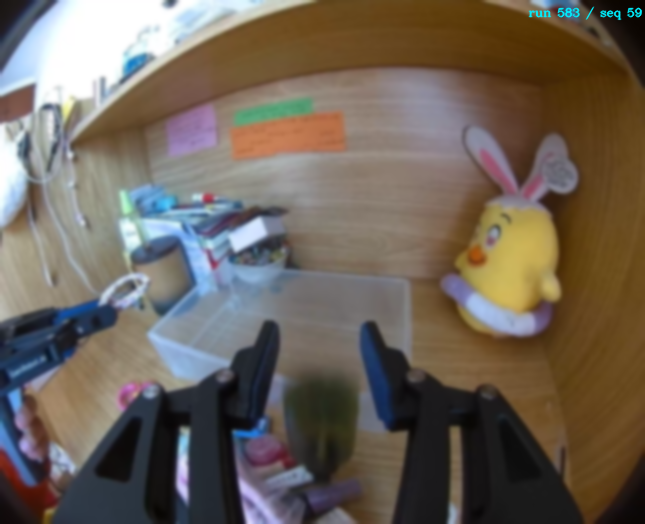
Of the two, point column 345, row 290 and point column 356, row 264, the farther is point column 356, row 264.
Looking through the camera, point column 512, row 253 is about 0.204 m away.
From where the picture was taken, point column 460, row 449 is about 0.153 m away.
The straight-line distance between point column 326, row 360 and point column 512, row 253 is 0.243 m.
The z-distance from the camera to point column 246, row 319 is 0.348 m.
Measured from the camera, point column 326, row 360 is 0.276 m away.
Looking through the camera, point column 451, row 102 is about 0.258 m away.
